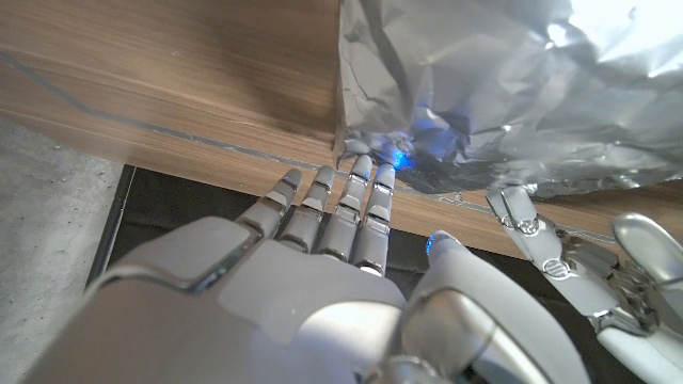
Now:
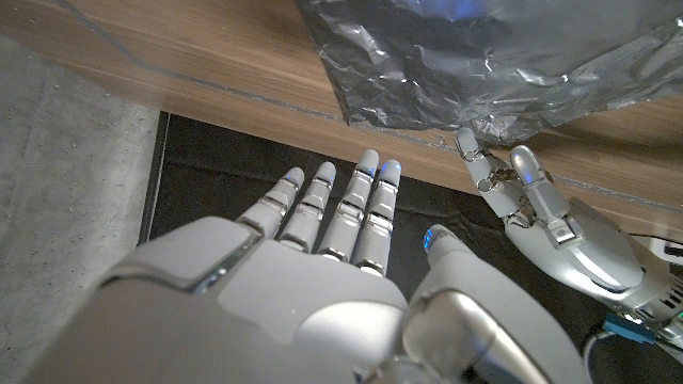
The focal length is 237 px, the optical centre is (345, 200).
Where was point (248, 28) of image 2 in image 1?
[207, 53]
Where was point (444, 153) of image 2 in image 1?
[457, 208]
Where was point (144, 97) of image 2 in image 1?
[105, 149]
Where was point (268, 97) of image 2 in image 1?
[244, 147]
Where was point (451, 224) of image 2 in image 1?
hidden
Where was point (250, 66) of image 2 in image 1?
[217, 108]
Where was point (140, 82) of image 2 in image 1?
[91, 132]
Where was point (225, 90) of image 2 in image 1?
[192, 139]
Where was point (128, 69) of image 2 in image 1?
[72, 117]
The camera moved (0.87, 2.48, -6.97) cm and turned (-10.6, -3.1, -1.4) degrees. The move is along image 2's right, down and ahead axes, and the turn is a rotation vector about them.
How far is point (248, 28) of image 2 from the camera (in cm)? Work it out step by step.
Same point in image 1: (207, 53)
Lens distortion: small, but non-square pixels can throw off triangulation
Depth ~ 19.7 cm
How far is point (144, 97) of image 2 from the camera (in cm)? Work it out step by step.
Same point in image 1: (105, 149)
Lens distortion: small, but non-square pixels can throw off triangulation
Depth ~ 48.6 cm
